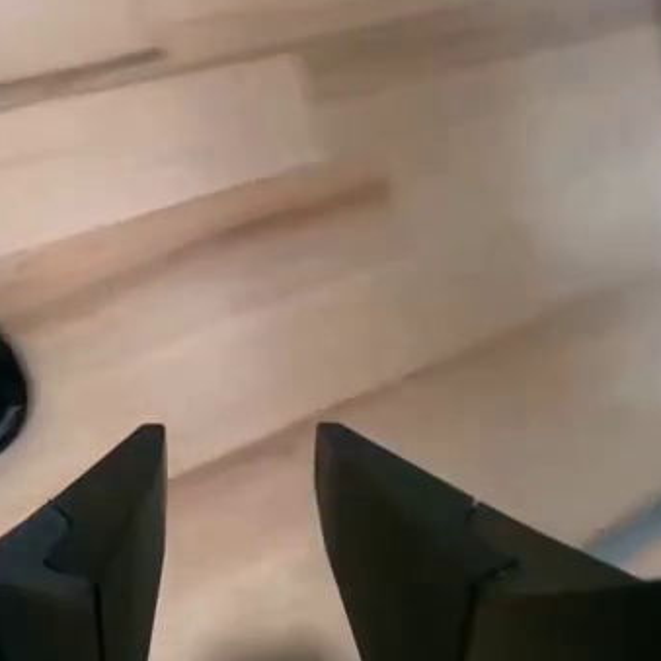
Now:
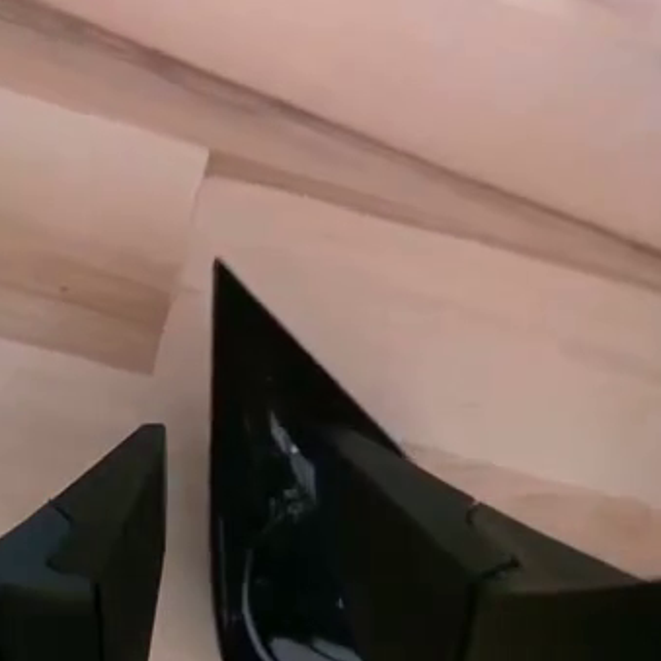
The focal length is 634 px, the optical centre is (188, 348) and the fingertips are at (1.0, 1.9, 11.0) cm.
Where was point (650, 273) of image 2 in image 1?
[3, 101]
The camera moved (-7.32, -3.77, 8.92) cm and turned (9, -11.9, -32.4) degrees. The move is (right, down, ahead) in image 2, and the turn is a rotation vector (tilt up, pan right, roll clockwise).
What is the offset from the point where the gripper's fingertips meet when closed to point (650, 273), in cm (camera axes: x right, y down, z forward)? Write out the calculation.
In image 1: (3, 101)
Lens distortion: small
Without the rotation = (3, 101) rotated by (-9, 11.9, 32.4) degrees = (261, 188)
Disparity in x = 261 - 650 = -389 px
Pixels from centre = 261 - 188 = 73 px
Depth = (focal length · move right - pixels from centre · move ahead) / disparity = (634 · (-7.32) - 73 · 8.92) / (-389) = (-4640.88 - 651.16) / (-389) = -5292.04 / (-389) = 13.6 cm
Right of the camera = (x - centre x) · depth / focal length = (650 - 188) · 13.6 / 634 = 9.9 cm
Down from the camera = (y - centre y) · depth / focal length = (273 - 348) · 13.6 / 634 = -1.6 cm
From the fingertips = (right, down, depth) - fingertips = (9.9, -1.6, 13.6) - (1.0, 1.9, 11.0) = (8.9, -3.5, 2.6) cm
Between the fingers? no
